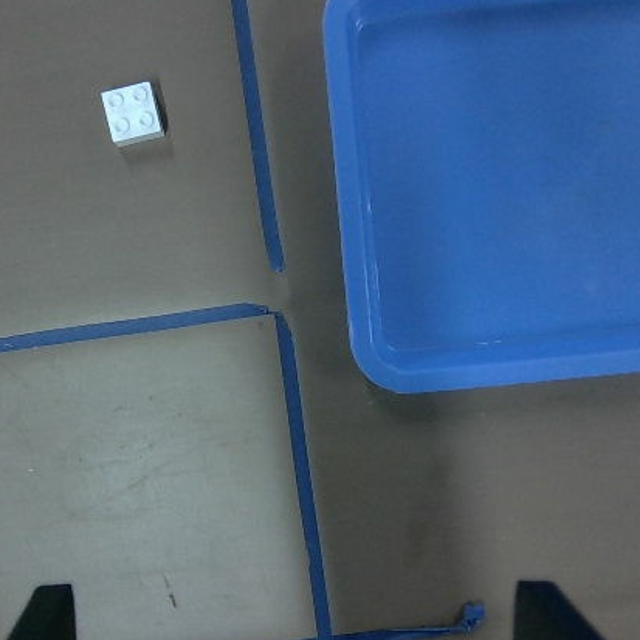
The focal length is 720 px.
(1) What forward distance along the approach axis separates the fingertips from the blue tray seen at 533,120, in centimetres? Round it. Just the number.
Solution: 33
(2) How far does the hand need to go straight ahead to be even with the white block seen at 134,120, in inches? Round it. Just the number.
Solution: 13
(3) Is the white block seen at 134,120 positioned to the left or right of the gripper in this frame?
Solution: left
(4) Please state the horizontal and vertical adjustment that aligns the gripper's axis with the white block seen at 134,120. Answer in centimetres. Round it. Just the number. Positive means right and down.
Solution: (-8, -16)
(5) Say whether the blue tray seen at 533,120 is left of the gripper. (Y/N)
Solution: N.
